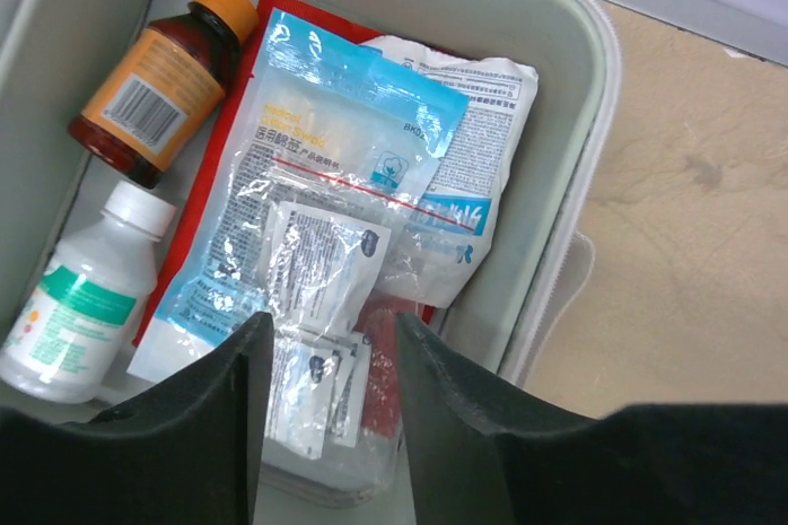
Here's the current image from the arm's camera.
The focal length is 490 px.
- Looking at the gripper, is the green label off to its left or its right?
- left
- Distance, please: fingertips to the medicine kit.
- around 159mm
